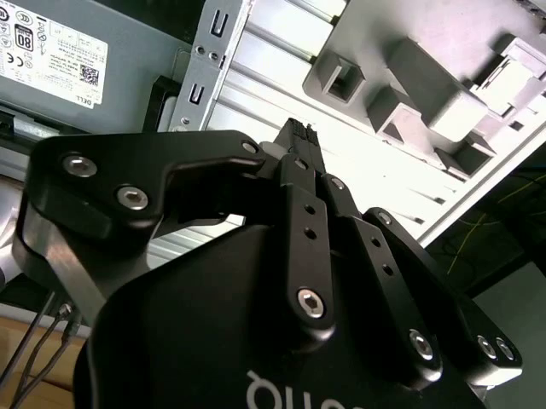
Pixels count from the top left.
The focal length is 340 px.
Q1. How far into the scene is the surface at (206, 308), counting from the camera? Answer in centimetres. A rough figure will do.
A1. around 7 cm

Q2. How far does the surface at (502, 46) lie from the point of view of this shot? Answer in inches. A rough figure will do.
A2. around 12 in

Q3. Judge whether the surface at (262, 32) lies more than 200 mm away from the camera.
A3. yes

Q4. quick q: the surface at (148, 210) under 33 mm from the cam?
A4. no

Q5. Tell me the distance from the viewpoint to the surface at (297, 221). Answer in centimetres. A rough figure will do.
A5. around 9 cm

